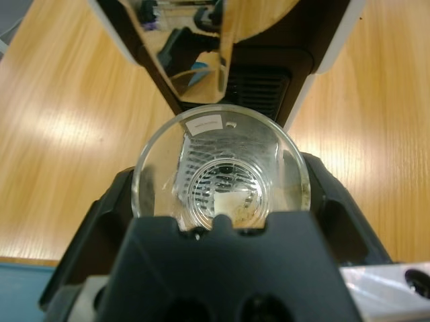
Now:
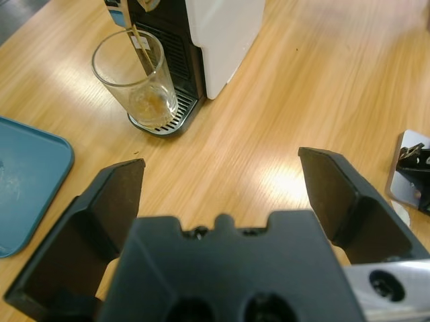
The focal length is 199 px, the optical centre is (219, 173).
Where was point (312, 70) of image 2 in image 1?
[395, 40]
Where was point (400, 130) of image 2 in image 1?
out of view
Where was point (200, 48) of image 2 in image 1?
[309, 73]
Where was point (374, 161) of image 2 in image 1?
out of view
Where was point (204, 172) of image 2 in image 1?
hidden
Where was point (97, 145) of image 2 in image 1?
hidden
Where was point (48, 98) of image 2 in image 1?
[51, 207]
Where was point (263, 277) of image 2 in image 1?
on the gripper
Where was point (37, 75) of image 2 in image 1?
[22, 177]
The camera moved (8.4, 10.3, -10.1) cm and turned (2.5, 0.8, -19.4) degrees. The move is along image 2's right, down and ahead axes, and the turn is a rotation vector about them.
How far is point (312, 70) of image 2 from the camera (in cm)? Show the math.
In image 1: (395, 40)
Lens distortion: too large to triangulate
Depth by eye ≈ 33.0 cm
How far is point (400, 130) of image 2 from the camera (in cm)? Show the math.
In image 1: out of view, so can't triangulate
Depth by eye ≈ 29.6 cm
